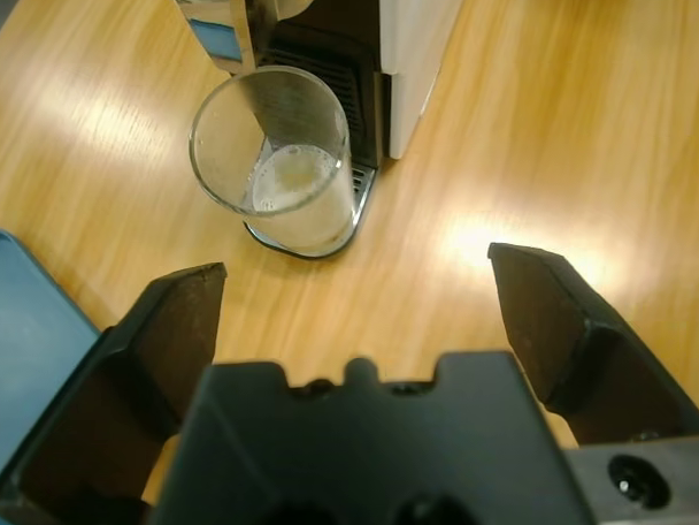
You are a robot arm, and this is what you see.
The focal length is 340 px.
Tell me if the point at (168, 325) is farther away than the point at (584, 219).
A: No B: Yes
A: No
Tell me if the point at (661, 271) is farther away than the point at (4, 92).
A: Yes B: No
B: No
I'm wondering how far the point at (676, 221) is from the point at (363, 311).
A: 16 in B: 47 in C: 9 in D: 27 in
C: 9 in
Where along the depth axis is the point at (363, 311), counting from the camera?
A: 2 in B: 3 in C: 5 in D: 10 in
D: 10 in
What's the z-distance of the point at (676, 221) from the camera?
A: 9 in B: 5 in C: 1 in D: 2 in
A: 9 in
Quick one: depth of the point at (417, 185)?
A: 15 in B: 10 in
B: 10 in
